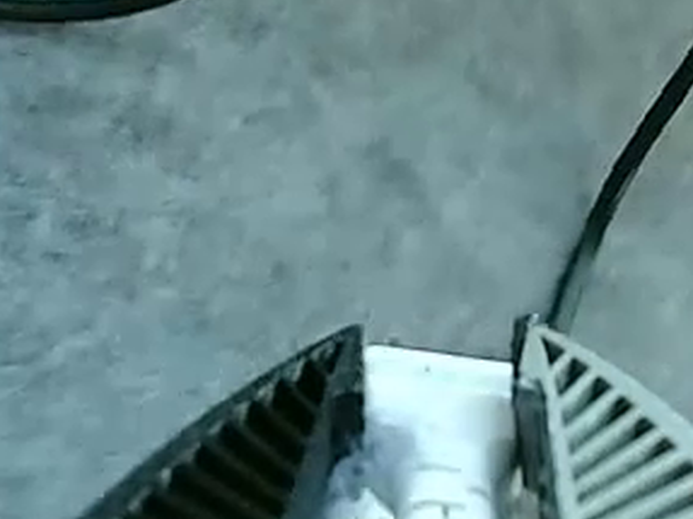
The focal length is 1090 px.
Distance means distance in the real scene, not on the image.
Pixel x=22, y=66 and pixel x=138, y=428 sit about 0.076 m from each other.
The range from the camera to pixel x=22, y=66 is 0.224 m.
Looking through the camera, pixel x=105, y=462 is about 0.209 m away.
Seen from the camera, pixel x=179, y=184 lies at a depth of 0.229 m.
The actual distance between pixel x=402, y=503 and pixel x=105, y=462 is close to 0.101 m.
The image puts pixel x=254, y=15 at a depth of 0.247 m.
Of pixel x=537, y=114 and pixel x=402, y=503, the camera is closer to pixel x=402, y=503.
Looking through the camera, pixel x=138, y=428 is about 0.213 m away.
